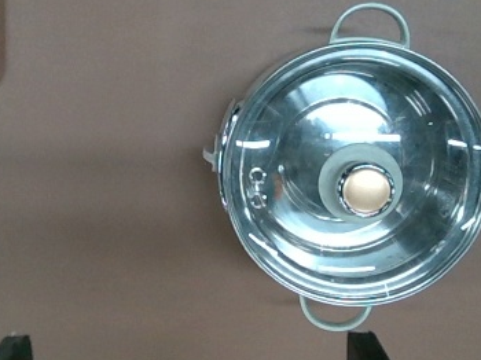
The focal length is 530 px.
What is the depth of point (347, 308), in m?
0.622
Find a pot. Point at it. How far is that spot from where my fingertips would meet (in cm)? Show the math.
Where the fingertips would meet: at (190, 342), depth ≈ 16.4 cm
Pot: at (352, 160), depth ≈ 43.8 cm
Forward = object depth - fingertip depth = 43.8 - 16.4 = 27.4 cm
Right of the fingertips ≈ 11.5 cm
Down from the fingertips ≈ -5.1 cm
Straight-line distance = sqrt(forward^2 + right^2 + down^2) = sqrt(27.4^2 + 11.5^2 + (-5.1)^2) = 30.1 cm
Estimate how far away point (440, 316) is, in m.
0.624
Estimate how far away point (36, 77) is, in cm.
62.3
